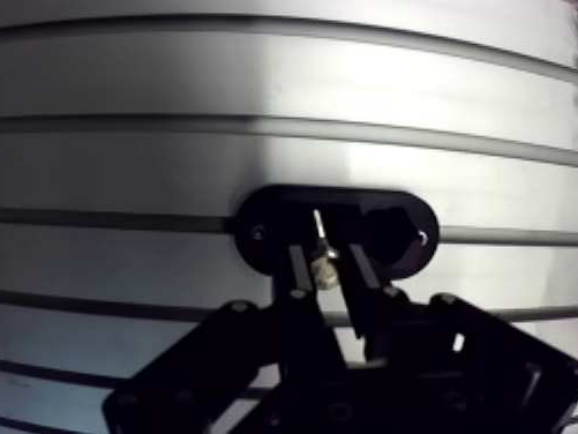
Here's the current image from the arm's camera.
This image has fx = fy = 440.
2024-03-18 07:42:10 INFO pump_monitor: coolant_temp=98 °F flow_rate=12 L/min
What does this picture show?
It shows a black gripper with a small shiny piece at its fingertips, in front of a dark rounded plate on a grooved silvery surface.
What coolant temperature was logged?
98 °F
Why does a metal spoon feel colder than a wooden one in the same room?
Metal conducts heat away from your hand faster than wood does.
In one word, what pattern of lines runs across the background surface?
Grooves
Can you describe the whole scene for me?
A dark gripper reaches in from the bottom of the view, with a small, shiny metallic object at its fingertips. Beyond it is a black plate with rounded ends, lying on a pale silvery surface crossed by long parallel grooves. The light is brighter on the right side and dimmer on the left.
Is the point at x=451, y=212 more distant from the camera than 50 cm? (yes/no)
No
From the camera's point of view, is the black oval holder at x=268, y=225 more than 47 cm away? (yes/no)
No
